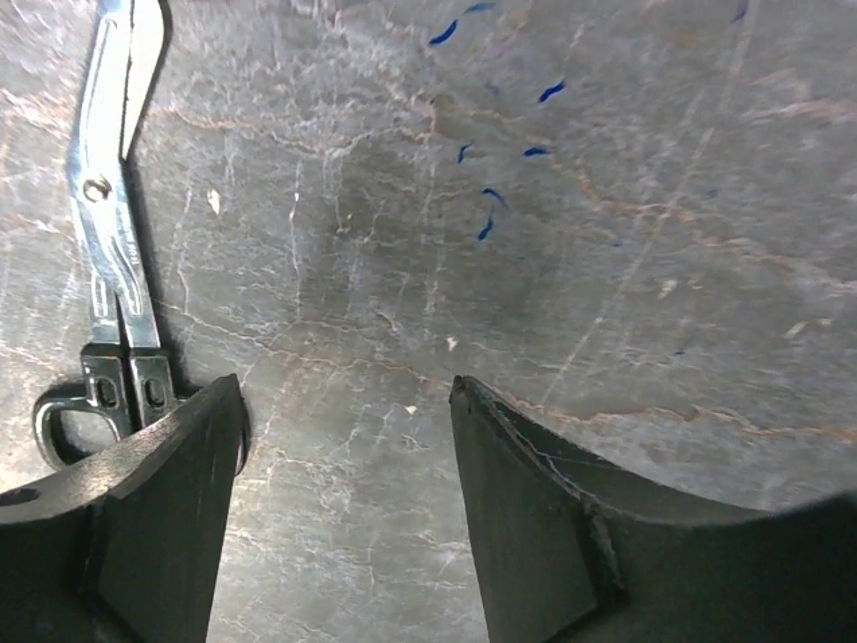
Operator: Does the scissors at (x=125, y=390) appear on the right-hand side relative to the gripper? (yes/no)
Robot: no
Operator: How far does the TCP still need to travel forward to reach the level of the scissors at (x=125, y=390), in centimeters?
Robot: The scissors at (x=125, y=390) is 0.7 cm ahead.
